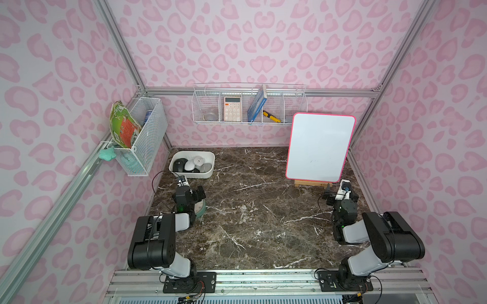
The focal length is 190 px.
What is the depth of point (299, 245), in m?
0.843
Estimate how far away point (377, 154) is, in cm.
103.7
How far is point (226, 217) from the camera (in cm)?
92.7
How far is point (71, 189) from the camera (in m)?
0.573
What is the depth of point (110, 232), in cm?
76.3
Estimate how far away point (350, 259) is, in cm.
64.9
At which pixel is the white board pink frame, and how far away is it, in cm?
(318, 147), 92.9 cm
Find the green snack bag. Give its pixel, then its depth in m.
(124, 127), 0.751 m
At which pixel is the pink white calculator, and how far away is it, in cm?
(232, 110), 96.8 cm
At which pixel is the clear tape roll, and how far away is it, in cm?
(209, 116), 99.2 cm
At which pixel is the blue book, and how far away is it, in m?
(255, 109), 0.921 m
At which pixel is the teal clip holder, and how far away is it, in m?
(108, 155), 0.631 m
